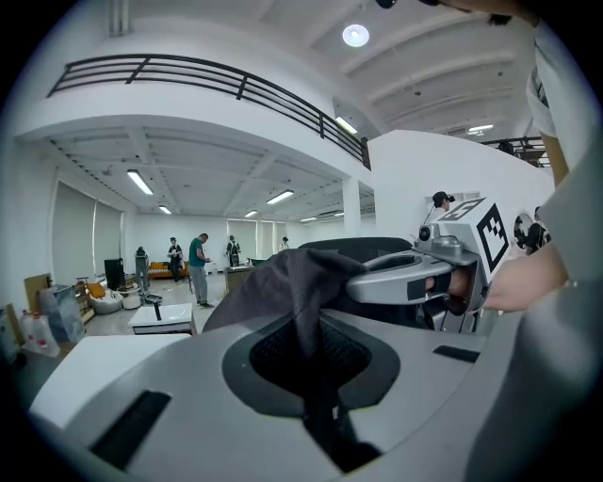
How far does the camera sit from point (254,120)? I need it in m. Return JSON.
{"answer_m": 1.29}
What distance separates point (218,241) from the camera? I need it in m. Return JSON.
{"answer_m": 4.91}
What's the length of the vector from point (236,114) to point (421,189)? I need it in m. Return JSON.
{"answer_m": 3.43}
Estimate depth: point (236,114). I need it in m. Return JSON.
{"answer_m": 1.16}
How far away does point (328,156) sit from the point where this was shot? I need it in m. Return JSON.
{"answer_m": 2.05}
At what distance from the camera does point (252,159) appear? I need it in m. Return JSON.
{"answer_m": 2.19}
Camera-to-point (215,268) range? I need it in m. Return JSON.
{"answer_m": 4.85}
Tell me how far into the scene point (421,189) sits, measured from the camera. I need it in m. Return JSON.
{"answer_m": 2.37}
